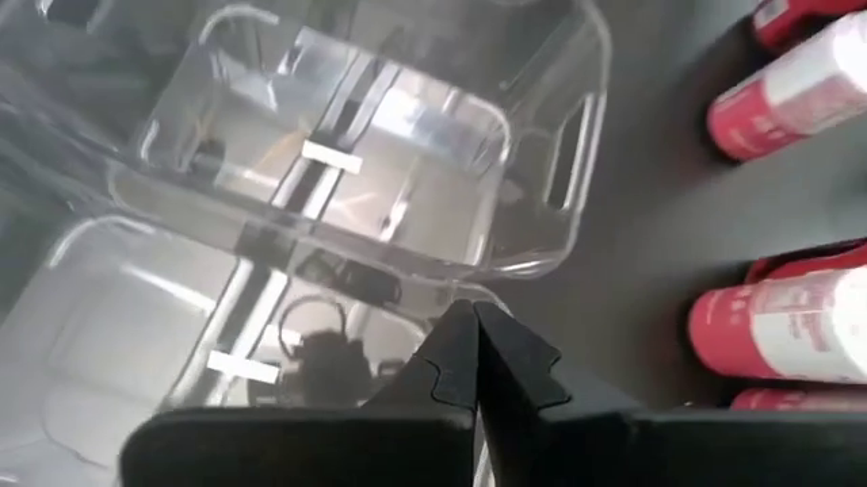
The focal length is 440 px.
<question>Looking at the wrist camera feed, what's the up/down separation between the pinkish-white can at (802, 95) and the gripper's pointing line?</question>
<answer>0.053 m up</answer>
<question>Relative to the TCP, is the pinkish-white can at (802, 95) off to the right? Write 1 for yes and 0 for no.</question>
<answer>1</answer>
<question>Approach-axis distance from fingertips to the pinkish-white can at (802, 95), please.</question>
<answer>0.233 m</answer>
